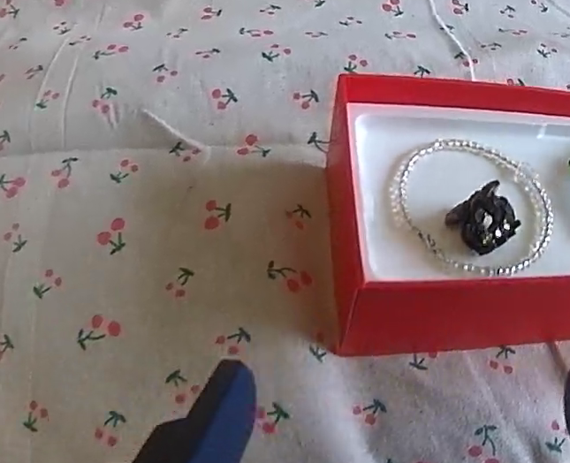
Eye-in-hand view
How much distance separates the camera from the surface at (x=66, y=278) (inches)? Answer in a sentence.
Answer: Looking through the camera, the surface at (x=66, y=278) is about 8.3 in away.
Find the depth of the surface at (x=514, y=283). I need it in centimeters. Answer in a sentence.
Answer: The camera sees the surface at (x=514, y=283) at a depth of 15.4 cm.
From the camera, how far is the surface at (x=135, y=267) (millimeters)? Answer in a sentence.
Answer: Along the camera's viewing axis, the surface at (x=135, y=267) is 211 mm out.
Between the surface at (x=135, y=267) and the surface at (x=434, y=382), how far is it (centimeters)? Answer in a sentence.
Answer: The segment joining the surface at (x=434, y=382) and the surface at (x=135, y=267) has a length of 12.3 cm.
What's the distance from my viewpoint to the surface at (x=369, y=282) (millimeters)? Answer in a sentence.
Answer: Looking through the camera, the surface at (x=369, y=282) is about 153 mm away.
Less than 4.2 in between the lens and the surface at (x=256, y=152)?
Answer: No
